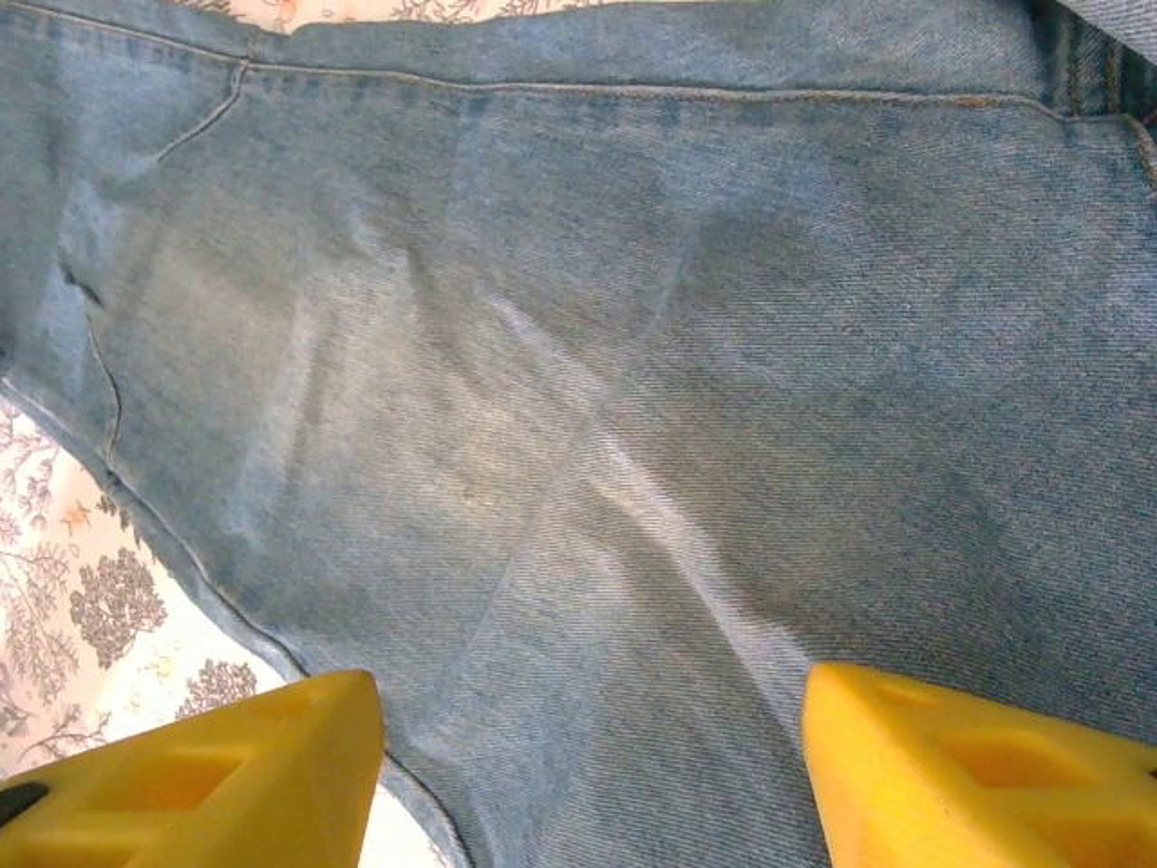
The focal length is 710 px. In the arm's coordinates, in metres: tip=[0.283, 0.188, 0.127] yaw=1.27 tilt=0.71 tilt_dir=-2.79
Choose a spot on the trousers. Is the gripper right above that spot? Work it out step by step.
Trousers: pixel (633, 362)
Spot straight below the gripper: (777, 598)
Gap right in the picture ≈ -0.039 m
Gap up in the picture ≈ 0.069 m
Picture right, in the arm's axes = (cos(yaw), sin(yaw)) = (cos(1.27), sin(1.27)) = (0.296, 0.955)
Picture up, in the arm's axes = (-sin(yaw), cos(yaw)) = (-0.955, 0.296)
Move = gap right × picture right + gap up × picture up = -0.039 × (0.296, 0.955) + 0.069 × (-0.955, 0.296) = (-0.077, -0.017) m
Goal = tip + move = (0.283, 0.188) + (-0.077, -0.017) = (0.206, 0.171) m
Length of the move = √((-0.077)² + (-0.017)²) = 0.079 m
Lined up (within 0.02 m)? 0.079 ≥ 0.02, so no
